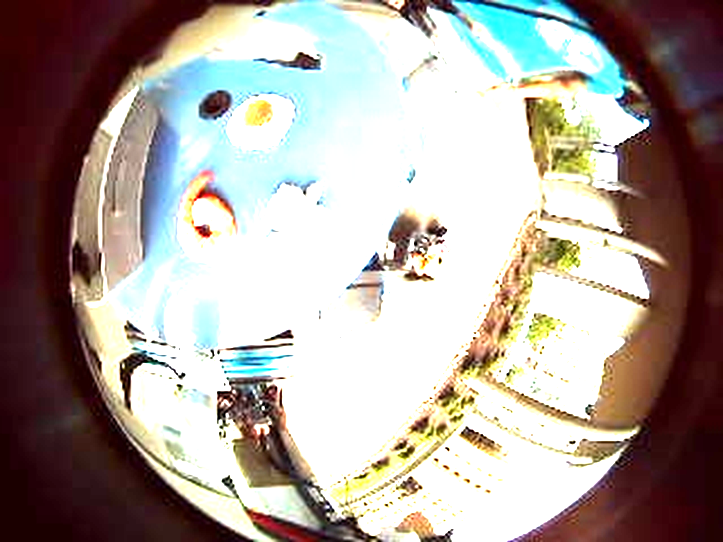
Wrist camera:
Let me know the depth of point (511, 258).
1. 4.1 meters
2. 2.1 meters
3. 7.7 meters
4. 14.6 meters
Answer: 1.
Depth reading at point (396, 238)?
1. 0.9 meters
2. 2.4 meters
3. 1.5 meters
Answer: 3.
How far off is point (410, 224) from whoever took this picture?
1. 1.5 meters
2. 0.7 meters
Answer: 1.
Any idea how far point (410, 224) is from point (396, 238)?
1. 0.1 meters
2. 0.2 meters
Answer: 2.
